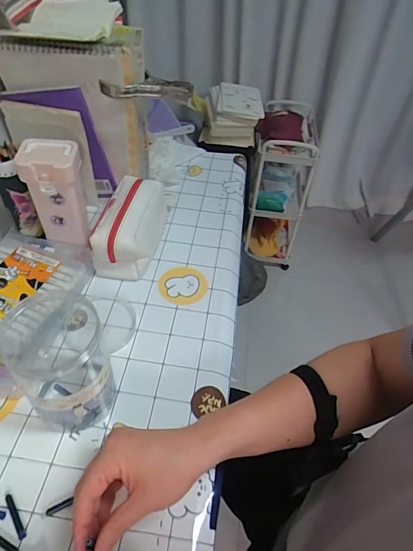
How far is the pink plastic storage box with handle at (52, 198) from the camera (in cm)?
60.6
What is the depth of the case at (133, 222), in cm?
65.5
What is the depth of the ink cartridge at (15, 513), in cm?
39.9
